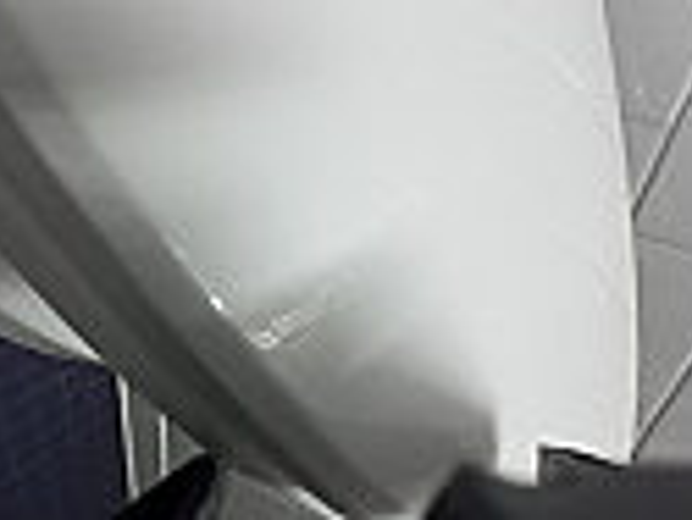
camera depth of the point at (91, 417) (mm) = 932
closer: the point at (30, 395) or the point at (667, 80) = point at (667, 80)
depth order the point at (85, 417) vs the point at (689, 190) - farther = point at (85, 417)
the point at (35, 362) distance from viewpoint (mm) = 776
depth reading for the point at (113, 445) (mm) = 1015
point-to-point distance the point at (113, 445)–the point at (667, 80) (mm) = 1106
